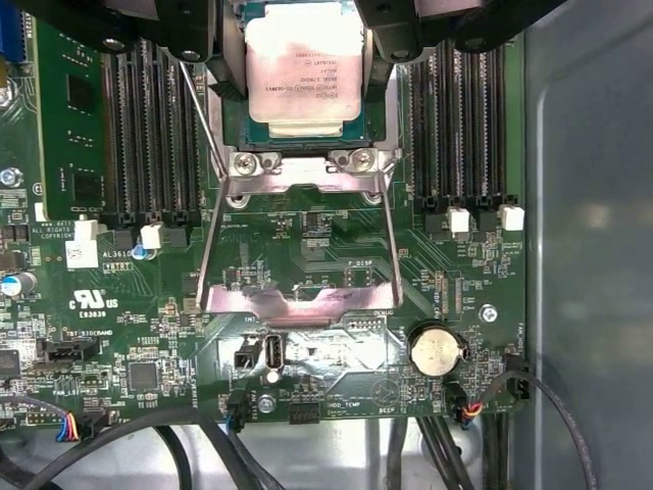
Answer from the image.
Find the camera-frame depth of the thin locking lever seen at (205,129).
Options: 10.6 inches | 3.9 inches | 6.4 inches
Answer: 6.4 inches
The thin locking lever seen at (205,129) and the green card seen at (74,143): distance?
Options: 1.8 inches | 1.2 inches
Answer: 1.8 inches
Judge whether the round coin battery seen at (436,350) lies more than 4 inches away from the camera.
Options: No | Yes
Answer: Yes
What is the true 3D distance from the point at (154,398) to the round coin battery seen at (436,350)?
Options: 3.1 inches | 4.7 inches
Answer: 4.7 inches
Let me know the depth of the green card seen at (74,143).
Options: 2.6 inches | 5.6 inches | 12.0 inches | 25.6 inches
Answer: 5.6 inches
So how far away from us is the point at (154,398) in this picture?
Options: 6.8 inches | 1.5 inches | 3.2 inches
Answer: 6.8 inches
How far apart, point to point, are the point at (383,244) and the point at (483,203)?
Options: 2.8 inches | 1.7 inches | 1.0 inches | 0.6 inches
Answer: 1.7 inches
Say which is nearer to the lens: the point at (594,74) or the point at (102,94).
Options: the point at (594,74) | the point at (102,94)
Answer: the point at (594,74)
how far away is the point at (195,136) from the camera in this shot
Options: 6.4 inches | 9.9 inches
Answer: 6.4 inches
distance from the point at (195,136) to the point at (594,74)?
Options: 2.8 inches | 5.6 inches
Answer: 5.6 inches
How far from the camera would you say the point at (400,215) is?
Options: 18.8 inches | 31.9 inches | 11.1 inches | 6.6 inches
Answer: 6.6 inches
